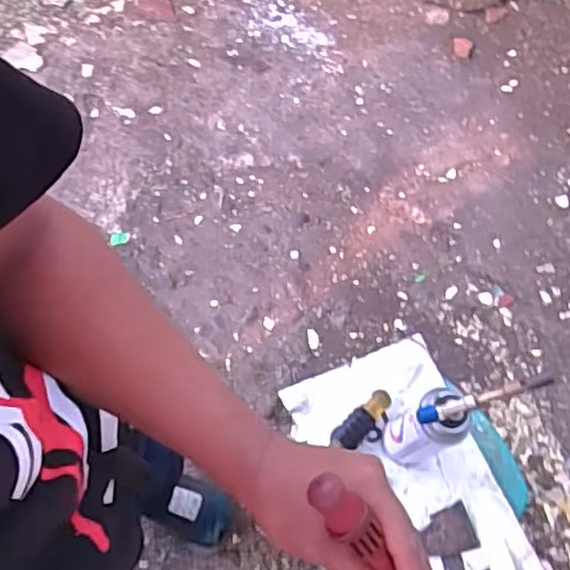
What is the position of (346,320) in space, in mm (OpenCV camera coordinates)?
(141, 74, 1455)

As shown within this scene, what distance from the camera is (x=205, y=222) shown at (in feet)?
5.011

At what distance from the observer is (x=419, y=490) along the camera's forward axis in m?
0.864

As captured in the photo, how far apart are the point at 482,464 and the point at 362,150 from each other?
2.915 ft

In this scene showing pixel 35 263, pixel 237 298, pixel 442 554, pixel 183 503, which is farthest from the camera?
pixel 237 298

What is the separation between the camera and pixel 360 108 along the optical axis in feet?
5.193

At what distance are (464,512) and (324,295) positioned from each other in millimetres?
687

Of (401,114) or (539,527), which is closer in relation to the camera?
(539,527)

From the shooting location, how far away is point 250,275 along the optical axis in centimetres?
149.1

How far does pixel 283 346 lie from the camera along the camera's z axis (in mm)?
1427

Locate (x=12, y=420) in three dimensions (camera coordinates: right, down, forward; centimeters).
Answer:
(-12.7, 6.2, 32.2)

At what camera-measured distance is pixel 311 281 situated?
1483 mm

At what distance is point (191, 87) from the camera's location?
1.633 metres

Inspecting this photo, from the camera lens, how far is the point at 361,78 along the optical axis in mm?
1602

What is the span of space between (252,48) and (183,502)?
1111mm

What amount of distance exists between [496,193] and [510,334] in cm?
33.1

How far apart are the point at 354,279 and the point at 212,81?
0.644m

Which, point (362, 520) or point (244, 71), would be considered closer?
point (362, 520)

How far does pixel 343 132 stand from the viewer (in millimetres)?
1574

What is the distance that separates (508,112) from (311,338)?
0.760 meters

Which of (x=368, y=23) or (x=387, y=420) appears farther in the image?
(x=368, y=23)

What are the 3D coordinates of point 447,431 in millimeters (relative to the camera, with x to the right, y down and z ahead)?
(182, 160, 730)

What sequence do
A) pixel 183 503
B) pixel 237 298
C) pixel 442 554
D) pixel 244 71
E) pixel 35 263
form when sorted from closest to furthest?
pixel 35 263 → pixel 442 554 → pixel 183 503 → pixel 237 298 → pixel 244 71
